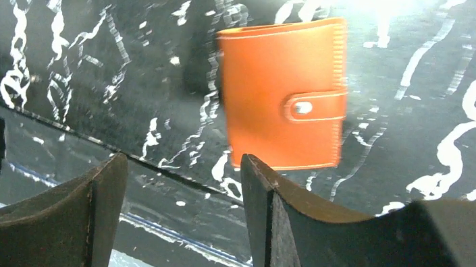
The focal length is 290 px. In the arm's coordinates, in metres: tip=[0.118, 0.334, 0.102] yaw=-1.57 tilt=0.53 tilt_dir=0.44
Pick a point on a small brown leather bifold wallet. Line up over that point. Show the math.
Small brown leather bifold wallet: at (283, 58)
Spot straight below the gripper: (213, 104)
Offset right in the image ≈ 0.048 m
Offset up in the image ≈ 0.041 m
Image right, in the arm's axes = (cos(yaw), sin(yaw)) = (cos(-1.57), sin(-1.57)) = (0.001, -1.000)
Image up, in the arm's axes = (-sin(yaw), cos(yaw)) = (1.000, 0.001)
Move = offset right * image right + offset up * image up = 0.048 * (0.001, -1.000) + 0.041 * (1.000, 0.001) = (0.041, -0.048) m
Target = tip + move = (0.118, 0.334) + (0.041, -0.048) = (0.159, 0.286) m
Length of the move = sqrt(0.041^2 + (-0.048)^2) = 0.063 m
Already lined up (within 0.02 m)? 0.063 >= 0.02, so no
